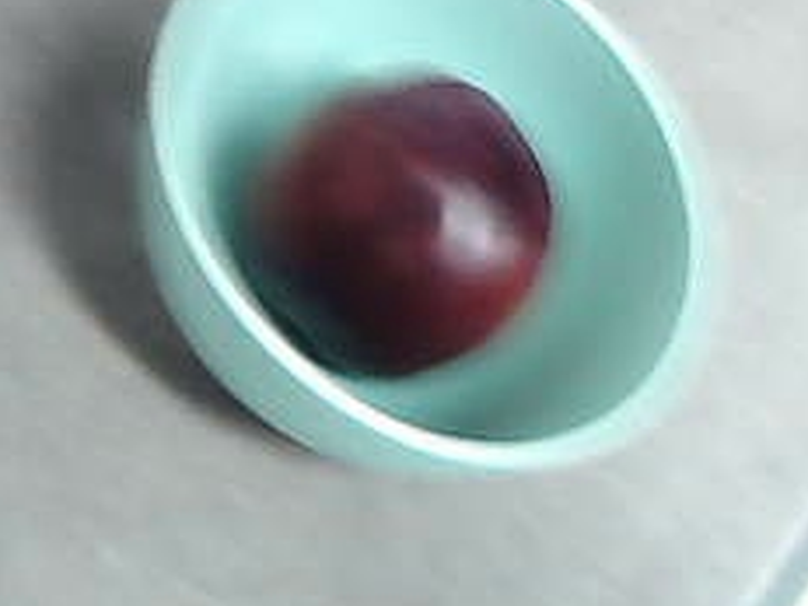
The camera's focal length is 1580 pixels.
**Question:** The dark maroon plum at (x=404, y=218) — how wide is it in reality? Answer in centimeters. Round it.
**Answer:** 6cm.

